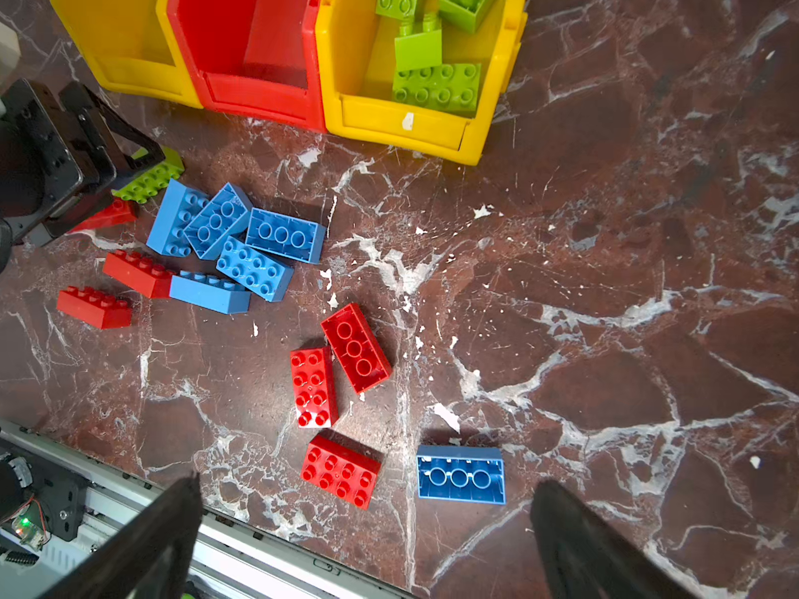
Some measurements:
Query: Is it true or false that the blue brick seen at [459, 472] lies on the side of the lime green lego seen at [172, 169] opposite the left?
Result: true
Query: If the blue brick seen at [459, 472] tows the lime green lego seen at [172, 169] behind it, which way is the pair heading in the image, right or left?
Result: right
